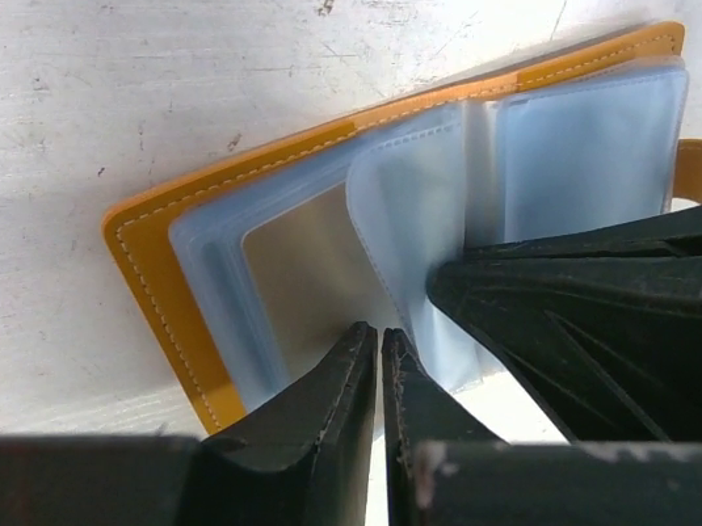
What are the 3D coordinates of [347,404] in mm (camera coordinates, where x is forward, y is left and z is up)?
(95, 0, -24)

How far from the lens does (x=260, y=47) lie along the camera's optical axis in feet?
0.380

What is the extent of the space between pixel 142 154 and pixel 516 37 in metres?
0.093

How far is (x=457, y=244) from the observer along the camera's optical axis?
0.156m

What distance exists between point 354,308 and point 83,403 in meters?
0.070

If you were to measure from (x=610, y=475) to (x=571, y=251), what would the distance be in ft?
0.367

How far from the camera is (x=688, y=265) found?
0.109 metres

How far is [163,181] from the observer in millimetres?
121

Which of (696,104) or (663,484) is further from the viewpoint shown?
(696,104)

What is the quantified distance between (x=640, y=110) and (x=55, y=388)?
0.170m

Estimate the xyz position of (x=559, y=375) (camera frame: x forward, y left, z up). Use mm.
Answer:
(140, -53, -29)

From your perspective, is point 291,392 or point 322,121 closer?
point 291,392

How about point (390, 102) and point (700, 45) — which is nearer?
point (390, 102)

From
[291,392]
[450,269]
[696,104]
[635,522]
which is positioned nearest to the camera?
[635,522]

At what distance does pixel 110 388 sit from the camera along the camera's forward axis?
141 mm

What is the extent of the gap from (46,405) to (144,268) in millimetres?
42

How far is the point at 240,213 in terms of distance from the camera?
0.130 metres

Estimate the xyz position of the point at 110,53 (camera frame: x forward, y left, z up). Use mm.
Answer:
(105, 43, 37)

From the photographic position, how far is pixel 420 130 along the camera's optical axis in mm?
137

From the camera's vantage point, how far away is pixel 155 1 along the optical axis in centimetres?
10.4

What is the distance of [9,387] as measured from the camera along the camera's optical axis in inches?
5.10

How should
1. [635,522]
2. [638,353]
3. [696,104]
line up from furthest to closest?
[696,104] → [638,353] → [635,522]
